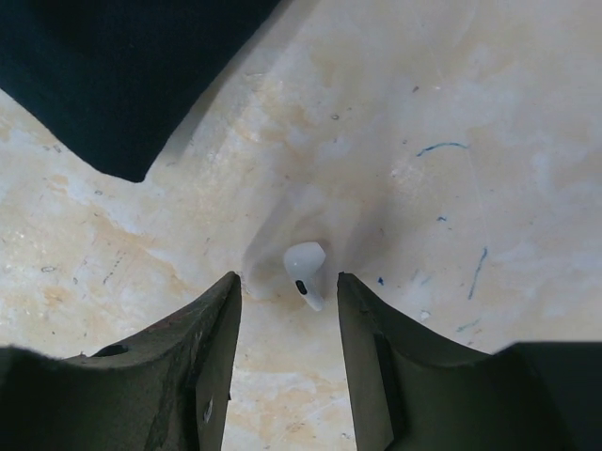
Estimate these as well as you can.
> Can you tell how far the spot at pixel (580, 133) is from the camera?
About 12.6 cm
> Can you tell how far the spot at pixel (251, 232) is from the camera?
About 15.1 cm
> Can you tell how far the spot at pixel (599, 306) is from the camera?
About 15.1 cm
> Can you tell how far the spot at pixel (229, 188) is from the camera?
About 14.4 cm
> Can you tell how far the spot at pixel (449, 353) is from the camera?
About 6.9 cm
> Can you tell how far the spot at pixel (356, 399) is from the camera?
About 11.0 cm
